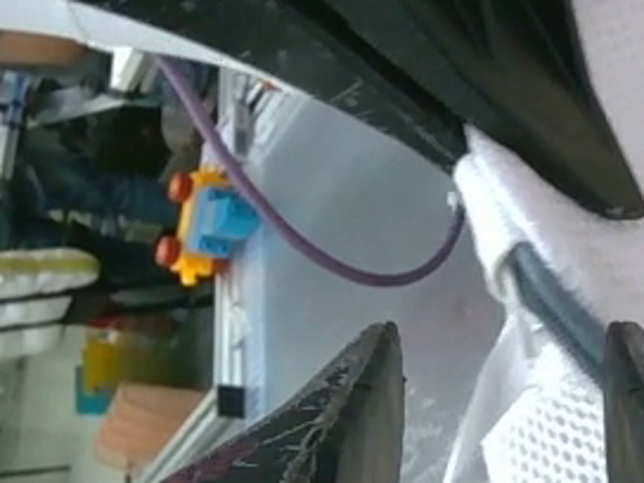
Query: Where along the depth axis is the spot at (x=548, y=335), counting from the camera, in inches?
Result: 6.4 inches.
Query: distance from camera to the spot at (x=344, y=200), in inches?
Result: 31.8 inches.
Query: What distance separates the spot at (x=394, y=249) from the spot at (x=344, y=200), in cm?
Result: 11.2 centimeters.
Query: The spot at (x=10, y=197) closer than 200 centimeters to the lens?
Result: No.
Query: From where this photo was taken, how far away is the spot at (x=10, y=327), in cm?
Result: 307.0 centimeters.
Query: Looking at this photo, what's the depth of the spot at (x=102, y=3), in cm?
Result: 17.9 centimeters.
